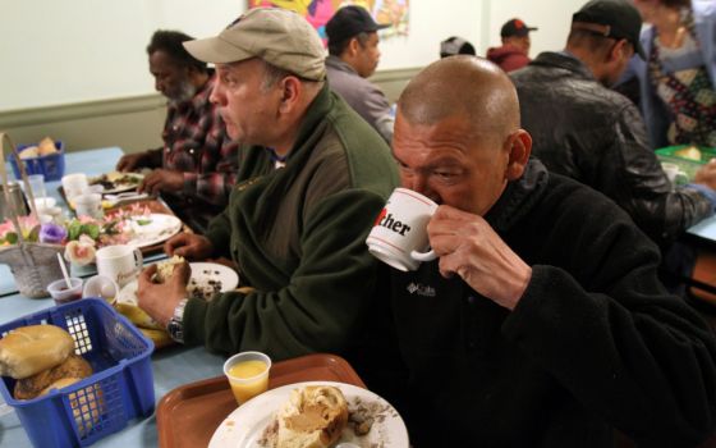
Prompt: Depth of the white ceramic mug at column 403, row 231 from the viewer in cm?
Response: 104

Prompt: Distance of the white plate at column 196, row 275 from the lens in cm?
Response: 154

Prompt: what's the real distance the man wearing tan baseball cap at column 284, row 202 to the man wearing black cap at column 357, row 65
Use cm.
Response: 149

Prompt: What's the distance to the tan baseball cap at column 266, row 42 from the camera position in cm?
Response: 142

